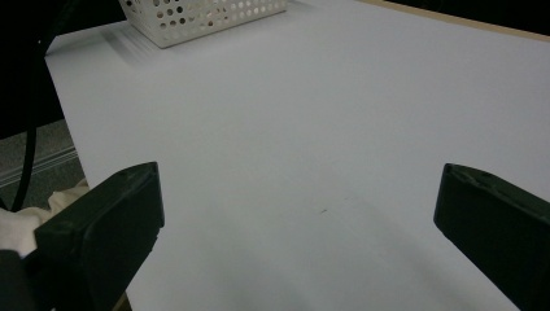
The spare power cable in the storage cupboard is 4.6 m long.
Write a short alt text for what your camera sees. Two dark gripper fingers reach over a white tabletop with part of a white perforated basket at the far edge.
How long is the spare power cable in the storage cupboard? The spare power cable is 4.6 m long.
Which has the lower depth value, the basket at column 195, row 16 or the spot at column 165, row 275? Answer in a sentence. Between the basket at column 195, row 16 and the spot at column 165, row 275, the one more in the foreground is the spot at column 165, row 275.
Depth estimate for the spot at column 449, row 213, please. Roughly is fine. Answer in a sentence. The camera is separated from the spot at column 449, row 213 by 8 cm.
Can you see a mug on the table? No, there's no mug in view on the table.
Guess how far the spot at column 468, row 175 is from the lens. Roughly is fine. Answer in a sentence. In camera coordinates, the spot at column 468, row 175 has a depth of 8 cm.
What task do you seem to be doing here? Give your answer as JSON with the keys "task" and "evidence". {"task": "unclear", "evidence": "the gripper is open over a mostly bare white tabletop, with nothing between its fingers"}
